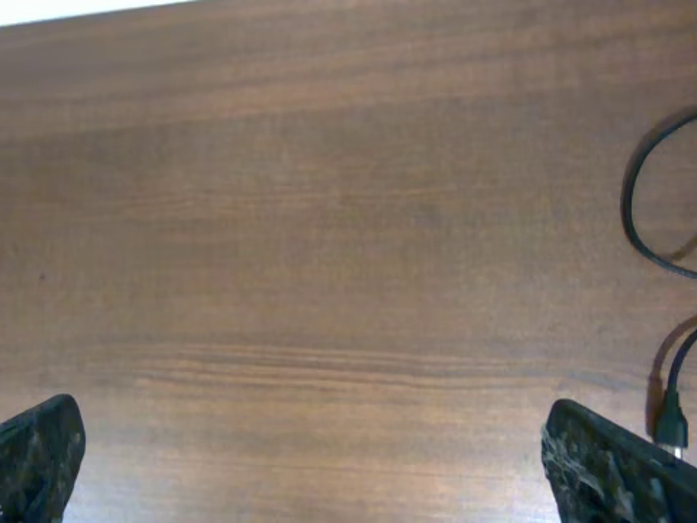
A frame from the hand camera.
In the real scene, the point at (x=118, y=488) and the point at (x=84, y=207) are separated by 28.6 centimetres, point to point.
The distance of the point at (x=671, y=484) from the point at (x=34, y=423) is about 9.7 centimetres.
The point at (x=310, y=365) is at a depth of 43.1 centimetres.
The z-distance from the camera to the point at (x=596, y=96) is 45.2 centimetres.
